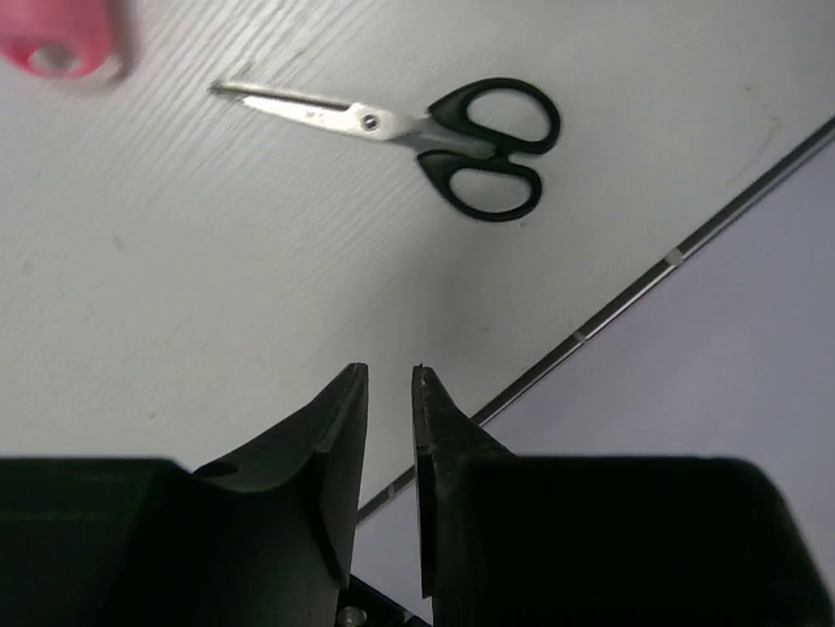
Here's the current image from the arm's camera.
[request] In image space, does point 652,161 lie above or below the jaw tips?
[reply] above
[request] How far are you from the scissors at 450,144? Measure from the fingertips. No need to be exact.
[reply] 5 in
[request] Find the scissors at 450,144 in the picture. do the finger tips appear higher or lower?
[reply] lower
